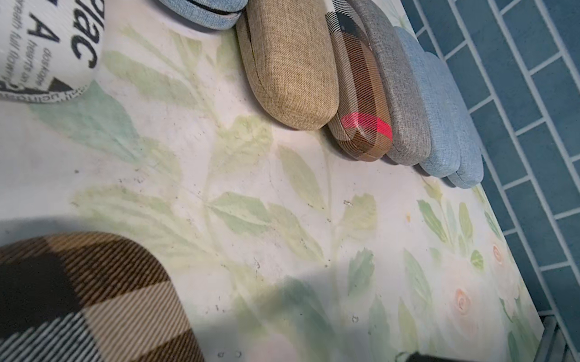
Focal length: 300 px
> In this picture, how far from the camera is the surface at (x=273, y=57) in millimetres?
179 mm.
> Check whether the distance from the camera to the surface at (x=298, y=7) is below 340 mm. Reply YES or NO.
YES.
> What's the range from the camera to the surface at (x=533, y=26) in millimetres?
460 mm.
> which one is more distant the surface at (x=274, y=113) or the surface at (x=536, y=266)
The surface at (x=536, y=266).
